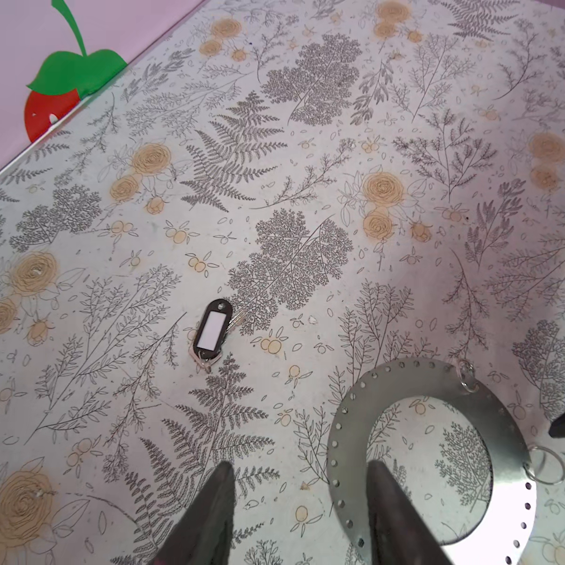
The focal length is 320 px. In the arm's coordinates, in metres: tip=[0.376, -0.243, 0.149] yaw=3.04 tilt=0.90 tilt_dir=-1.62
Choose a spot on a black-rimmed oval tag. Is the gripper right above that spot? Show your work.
Black-rimmed oval tag: pixel (217, 314)
Where the gripper would land: (311, 465)
Gap right in the image ≈ -0.076 m
Gap up in the image ≈ 0.104 m
Image right, in the arm's axes = (cos(yaw), sin(yaw)) = (cos(3.04), sin(3.04)) = (-0.995, 0.101)
Image up, in the arm's axes = (-sin(yaw), cos(yaw)) = (-0.101, -0.995)
Move = gap right × image right + gap up × image up = -0.076 × (-0.995, 0.101) + 0.104 × (-0.101, -0.995) = (0.065, -0.111) m
Goal = tip + move = (0.376, -0.243) + (0.065, -0.111) = (0.441, -0.354) m
Distance to move = √(0.065² + (-0.111)²) = 0.129 m
Lined up (within 0.02 m)? 0.129 ≥ 0.02, so no
